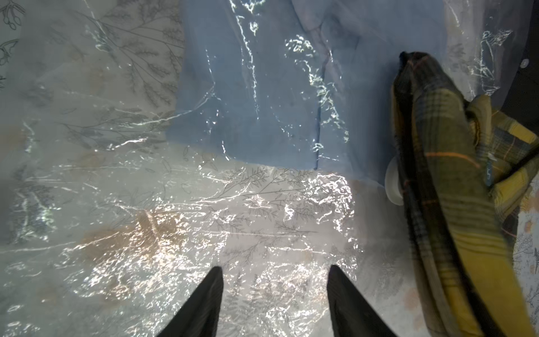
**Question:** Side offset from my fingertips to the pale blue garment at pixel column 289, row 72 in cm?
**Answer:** Right: 1.8cm

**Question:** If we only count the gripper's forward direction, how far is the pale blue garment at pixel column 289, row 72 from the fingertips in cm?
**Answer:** 15.0cm

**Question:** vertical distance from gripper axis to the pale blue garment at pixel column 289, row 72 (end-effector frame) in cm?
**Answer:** Up: 8.2cm

